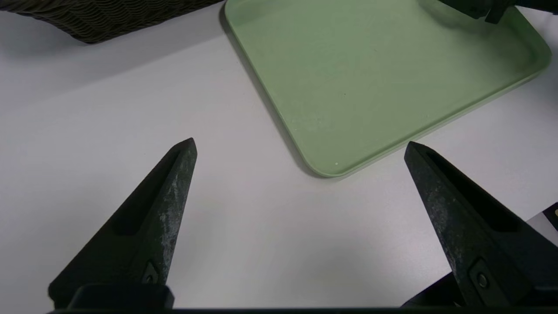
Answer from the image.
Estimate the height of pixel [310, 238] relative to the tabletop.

0.0 centimetres.

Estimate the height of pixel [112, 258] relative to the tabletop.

22.5 centimetres.

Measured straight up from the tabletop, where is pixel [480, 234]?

22.3 centimetres.

